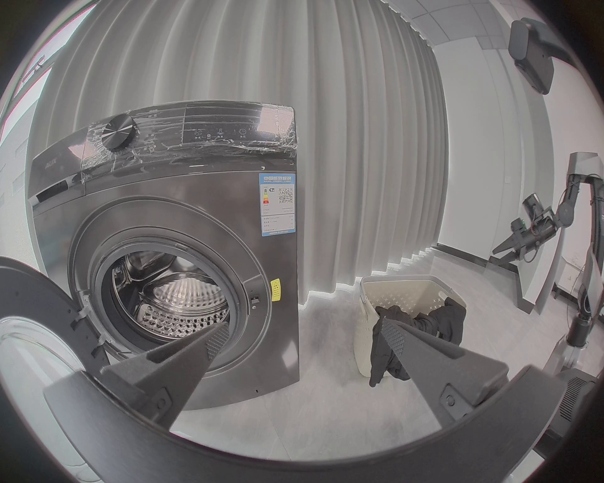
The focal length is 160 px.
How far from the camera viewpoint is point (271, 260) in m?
0.311

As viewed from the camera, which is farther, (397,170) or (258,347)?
(397,170)

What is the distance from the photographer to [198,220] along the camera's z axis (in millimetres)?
237

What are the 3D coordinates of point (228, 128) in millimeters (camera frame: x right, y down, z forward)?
(-112, -174, 207)

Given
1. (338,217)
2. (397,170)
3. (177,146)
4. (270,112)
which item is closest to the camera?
(177,146)

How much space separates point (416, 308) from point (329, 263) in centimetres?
54.5

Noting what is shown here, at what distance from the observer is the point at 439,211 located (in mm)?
1652

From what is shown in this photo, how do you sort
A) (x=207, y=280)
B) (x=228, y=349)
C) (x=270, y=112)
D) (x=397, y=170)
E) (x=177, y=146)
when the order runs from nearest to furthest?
1. (x=177, y=146)
2. (x=270, y=112)
3. (x=228, y=349)
4. (x=207, y=280)
5. (x=397, y=170)

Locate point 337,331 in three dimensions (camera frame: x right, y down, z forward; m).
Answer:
(0.186, 0.468, 0.768)

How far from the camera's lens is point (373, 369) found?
37.5 centimetres

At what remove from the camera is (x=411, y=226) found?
1.372m

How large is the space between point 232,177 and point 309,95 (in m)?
0.703

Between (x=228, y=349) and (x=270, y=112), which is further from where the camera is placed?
(x=228, y=349)

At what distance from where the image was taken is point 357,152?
0.859 meters

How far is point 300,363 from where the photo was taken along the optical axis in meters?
0.600

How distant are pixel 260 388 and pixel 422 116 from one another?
2.149 m

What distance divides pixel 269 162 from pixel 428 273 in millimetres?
1653

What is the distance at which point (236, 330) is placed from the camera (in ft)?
1.081

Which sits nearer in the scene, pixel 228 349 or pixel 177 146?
pixel 177 146

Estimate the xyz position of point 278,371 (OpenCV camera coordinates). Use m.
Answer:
(-0.073, 0.412, 0.428)

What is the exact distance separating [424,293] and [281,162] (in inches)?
30.98

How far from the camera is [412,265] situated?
1422 mm

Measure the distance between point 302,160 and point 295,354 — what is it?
2.489 ft
